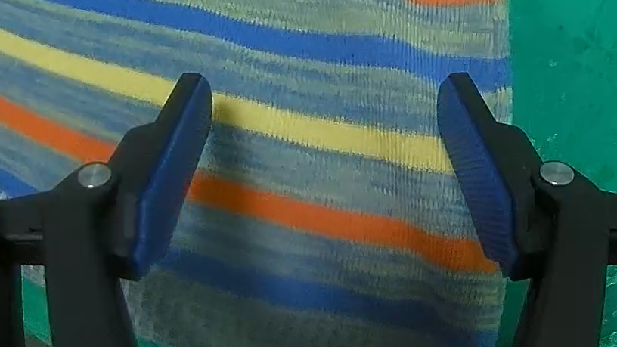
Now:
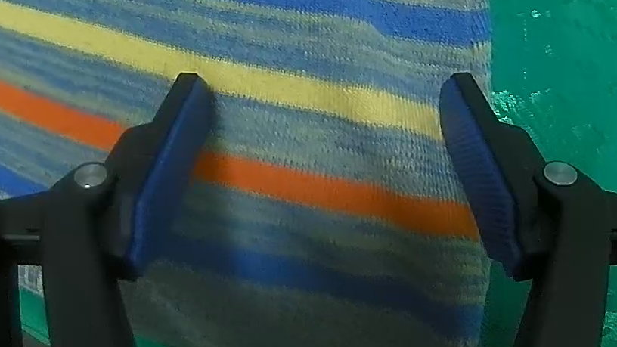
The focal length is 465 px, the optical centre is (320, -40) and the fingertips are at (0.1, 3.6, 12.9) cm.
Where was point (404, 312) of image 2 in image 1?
[427, 334]
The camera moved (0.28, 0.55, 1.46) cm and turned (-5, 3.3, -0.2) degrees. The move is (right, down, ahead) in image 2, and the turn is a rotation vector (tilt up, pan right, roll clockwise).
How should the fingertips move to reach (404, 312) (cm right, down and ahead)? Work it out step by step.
Same point in image 1: (427, 334)
Lens distortion: too large to triangulate
Depth ≈ 9.1 cm
Right of the camera ≈ 2.1 cm
Down from the camera ≈ 8.8 cm
From the fingertips = (right, down, depth) − fingertips = (2.1, 8.8, 9.1) − (0.1, 3.6, 12.9) = (2.0, 5.2, -3.8) cm
Between the fingers? no
